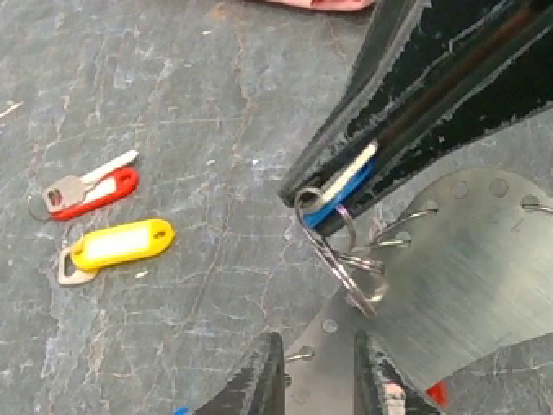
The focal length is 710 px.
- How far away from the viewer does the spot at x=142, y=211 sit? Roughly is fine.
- About 35 centimetres
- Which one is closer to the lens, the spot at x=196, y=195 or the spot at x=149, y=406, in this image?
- The spot at x=149, y=406
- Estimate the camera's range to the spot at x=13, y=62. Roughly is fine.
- About 49 centimetres
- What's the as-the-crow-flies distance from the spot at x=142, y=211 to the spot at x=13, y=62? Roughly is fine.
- About 20 centimetres
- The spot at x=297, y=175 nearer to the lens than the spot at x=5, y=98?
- Yes
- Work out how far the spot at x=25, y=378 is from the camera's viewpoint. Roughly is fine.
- About 30 centimetres
